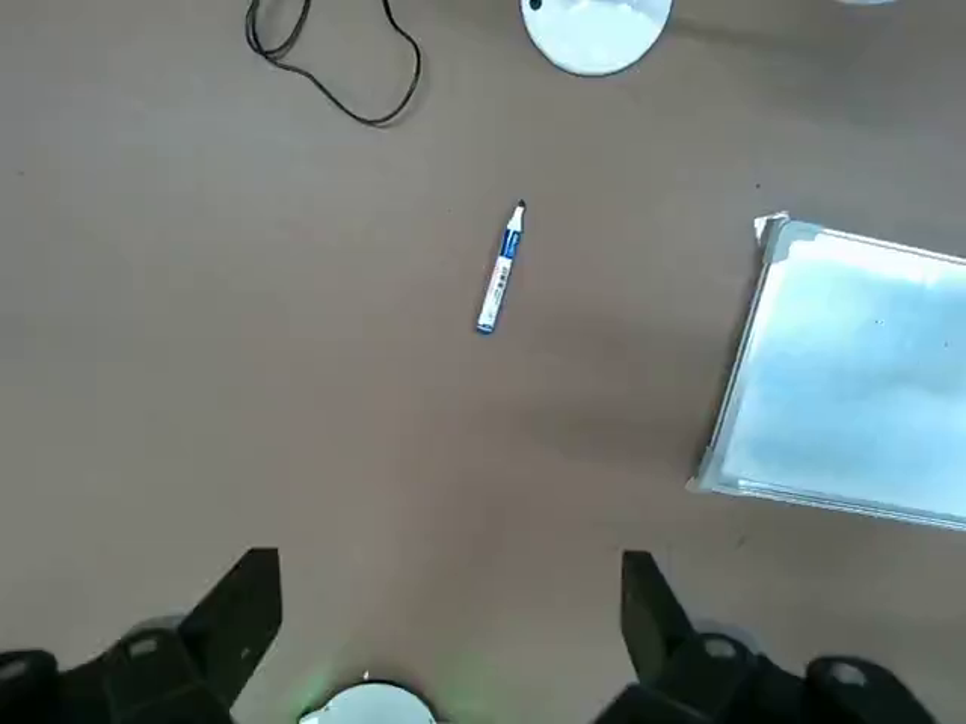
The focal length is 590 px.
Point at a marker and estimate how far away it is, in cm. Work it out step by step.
Position in the image: (515, 227)
Edge pixels: (483, 333), (523, 200)
Size in the image = √((523 − 483)² + (333 − 200)²) = 139 px
Real size ≈ 13.7 cm
Depth = focal length × real size ÷ size in the image = 590 × 13.7 ÷ 139 = 58.2 cm
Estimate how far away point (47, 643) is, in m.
0.667
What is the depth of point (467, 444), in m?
0.633
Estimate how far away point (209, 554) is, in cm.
65.1
